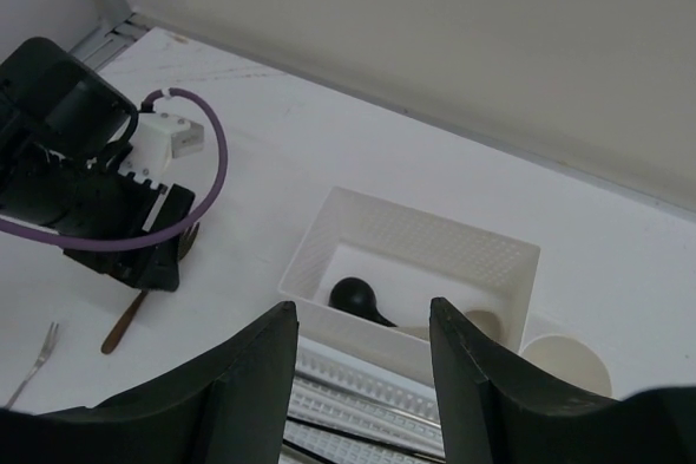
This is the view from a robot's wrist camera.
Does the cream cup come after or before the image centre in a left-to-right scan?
after
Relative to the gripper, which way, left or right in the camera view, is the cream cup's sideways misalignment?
right
